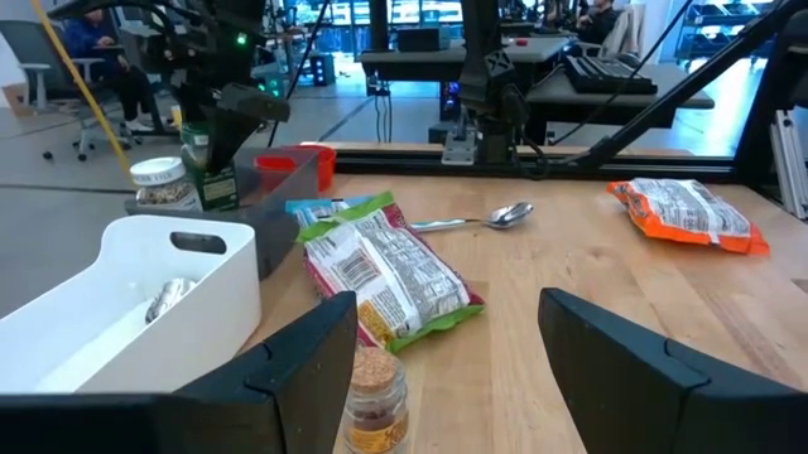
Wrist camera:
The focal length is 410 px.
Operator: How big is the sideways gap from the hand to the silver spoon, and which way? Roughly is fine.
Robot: Right: 4 inches.
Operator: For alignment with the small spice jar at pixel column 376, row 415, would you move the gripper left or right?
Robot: Left.
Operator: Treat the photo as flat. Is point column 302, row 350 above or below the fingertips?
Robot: Below.
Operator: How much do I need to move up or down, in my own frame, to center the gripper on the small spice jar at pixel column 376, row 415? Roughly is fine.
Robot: Down: 4 inches.
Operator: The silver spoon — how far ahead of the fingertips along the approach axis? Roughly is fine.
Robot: 14 inches.
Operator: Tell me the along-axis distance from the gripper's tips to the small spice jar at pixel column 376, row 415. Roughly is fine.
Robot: 3 inches.
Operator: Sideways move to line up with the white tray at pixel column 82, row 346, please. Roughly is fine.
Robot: Left: 11 inches.
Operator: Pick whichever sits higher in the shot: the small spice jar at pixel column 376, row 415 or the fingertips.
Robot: The fingertips.
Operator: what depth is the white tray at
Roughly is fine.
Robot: 13 inches.
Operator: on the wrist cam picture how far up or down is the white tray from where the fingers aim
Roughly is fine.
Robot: Down: 6 inches.
